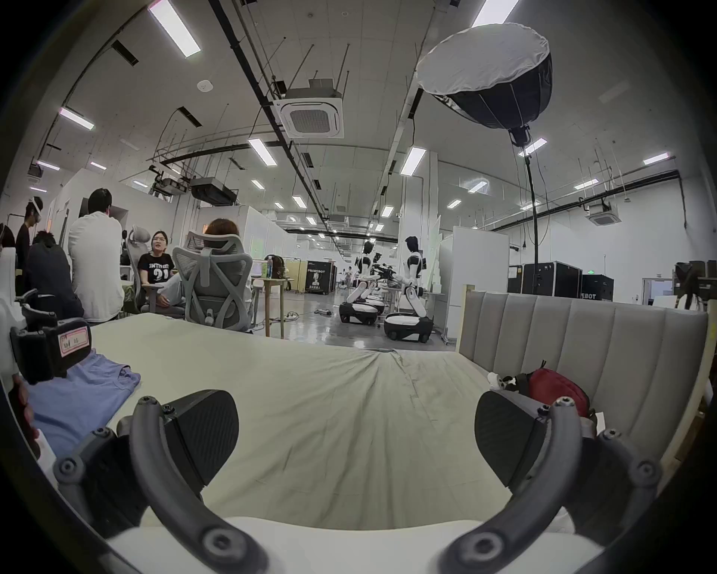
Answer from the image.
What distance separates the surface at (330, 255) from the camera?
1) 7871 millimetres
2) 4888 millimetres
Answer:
1
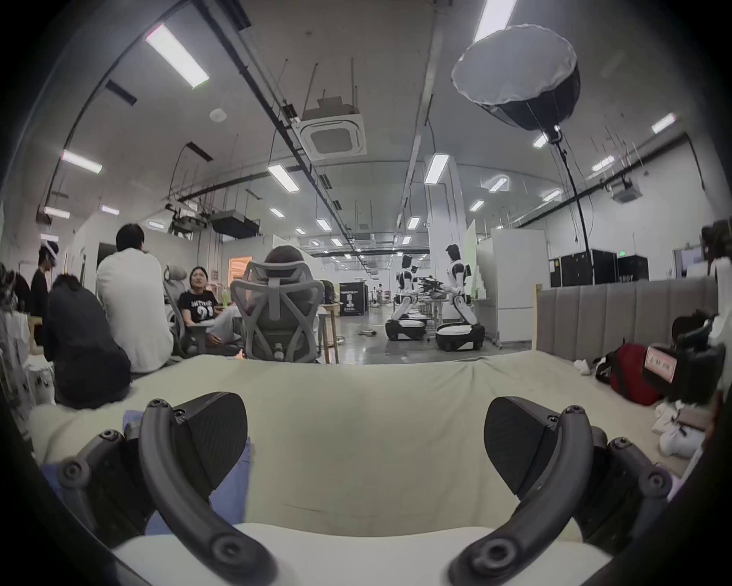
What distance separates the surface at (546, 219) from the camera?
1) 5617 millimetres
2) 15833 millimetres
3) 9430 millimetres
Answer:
1
